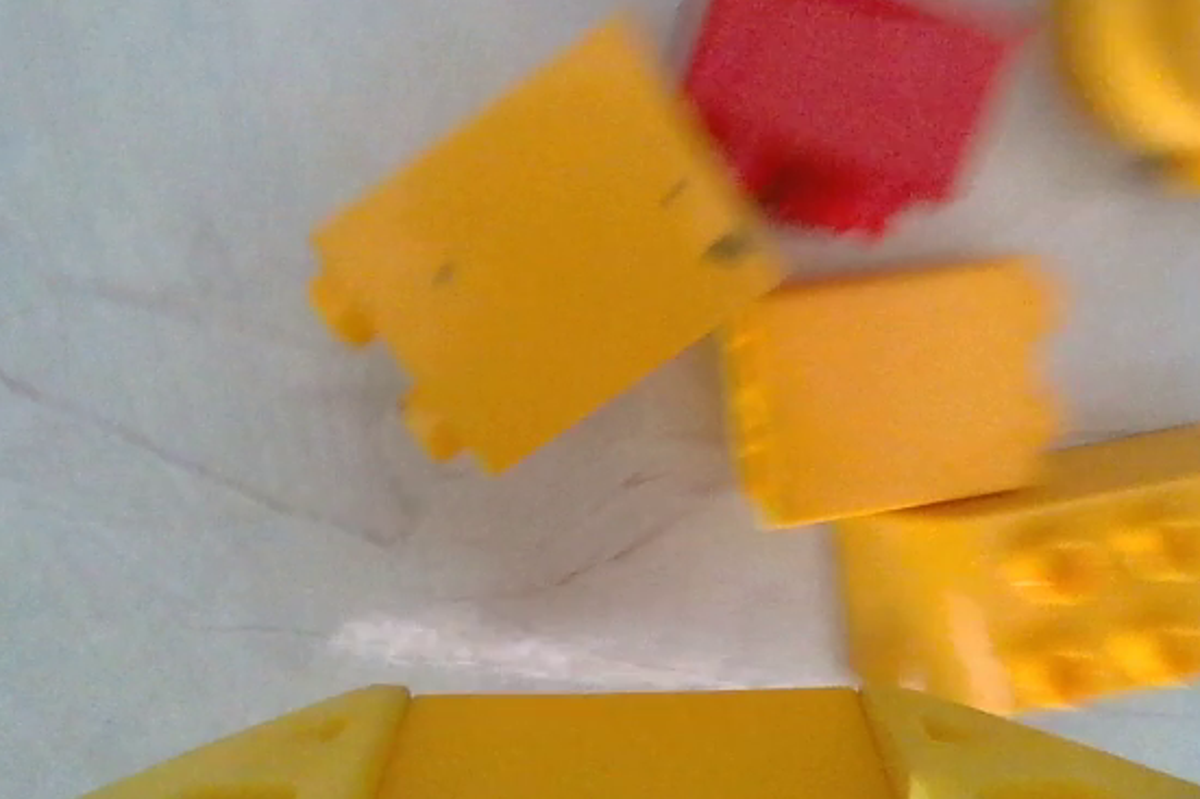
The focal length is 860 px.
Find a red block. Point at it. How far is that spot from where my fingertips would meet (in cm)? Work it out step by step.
Where the fingertips would meet: pixel (634, 737), depth ~ 9.3 cm
Red block: pixel (841, 79), depth ~ 8.6 cm
Ahead = object depth - fingertip depth = 8.6 - 9.3 = -0.7 cm
Right of the fingertips ~ 2.1 cm
Down from the fingertips ~ -6.9 cm
Straight-line distance = sqrt(ahead**2 + right**2 + down**2) = sqrt((-0.7)**2 + 2.1**2 + (-6.9)**2) = 7.2 cm
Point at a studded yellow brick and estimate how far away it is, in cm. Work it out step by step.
Location: (1068, 591)
Opposite edges: (1039, 483), (1080, 701)
Apparent span = sqrt((1080 - 1039)**2 + (701 - 483)**2) = 222 px
True span ~ 3.1 cm
Depth = focal length * true span / apparent span = 860 * 3.1 / 222 = 12.0 cm
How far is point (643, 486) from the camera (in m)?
0.127
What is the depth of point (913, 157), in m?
0.089
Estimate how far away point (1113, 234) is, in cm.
12.5
